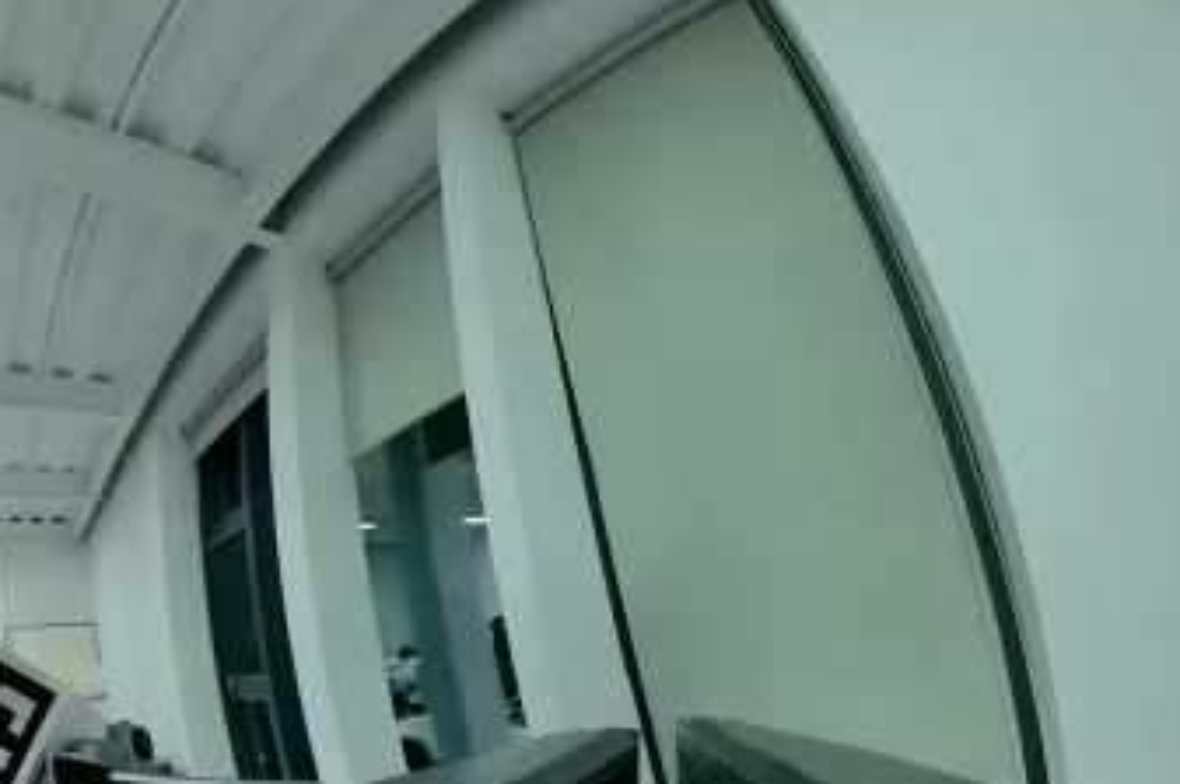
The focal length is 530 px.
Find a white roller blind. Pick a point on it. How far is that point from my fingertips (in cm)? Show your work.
Where the fingertips would meet: at (622, 716), depth ≈ 10.7 cm
White roller blind: at (789, 537), depth ≈ 97.6 cm
Ahead = object depth − fingertip depth = 97.6 − 10.7 = 86.9 cm
Right of the fingertips ≈ 26.1 cm
Down from the fingertips ≈ 8.0 cm
Distance = √(ahead² + right² + down²) = √(86.9² + 26.1² + 8.0²) = 91.1 cm
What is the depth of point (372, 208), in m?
1.56
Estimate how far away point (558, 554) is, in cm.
101.7
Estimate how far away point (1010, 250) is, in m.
0.61
